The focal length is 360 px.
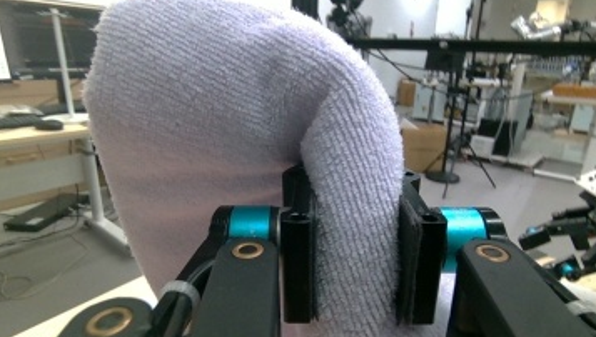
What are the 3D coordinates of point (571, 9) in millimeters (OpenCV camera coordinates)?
(3221, -1876, 4140)

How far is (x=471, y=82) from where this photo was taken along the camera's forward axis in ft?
11.559

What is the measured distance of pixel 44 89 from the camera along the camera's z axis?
1.798 meters

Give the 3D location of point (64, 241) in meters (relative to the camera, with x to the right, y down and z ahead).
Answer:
(-1.170, 0.365, 1.847)

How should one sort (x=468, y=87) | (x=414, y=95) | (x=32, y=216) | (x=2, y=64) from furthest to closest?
(x=414, y=95) → (x=468, y=87) → (x=32, y=216) → (x=2, y=64)

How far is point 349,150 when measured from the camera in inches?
3.29

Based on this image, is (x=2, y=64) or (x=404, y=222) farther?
(x=2, y=64)

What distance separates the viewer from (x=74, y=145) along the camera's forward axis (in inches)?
72.38

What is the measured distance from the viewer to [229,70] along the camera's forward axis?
85 mm

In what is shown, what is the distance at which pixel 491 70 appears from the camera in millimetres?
3627

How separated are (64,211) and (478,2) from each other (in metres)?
3.090

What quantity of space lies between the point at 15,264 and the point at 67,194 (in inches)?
25.16

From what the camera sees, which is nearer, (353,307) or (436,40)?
(353,307)

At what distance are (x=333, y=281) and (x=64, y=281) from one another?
182.5cm

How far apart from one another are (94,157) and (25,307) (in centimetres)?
75.6

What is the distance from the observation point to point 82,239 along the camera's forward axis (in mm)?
1872

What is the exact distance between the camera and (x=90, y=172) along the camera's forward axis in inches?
73.92

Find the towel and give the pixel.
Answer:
(234, 127)
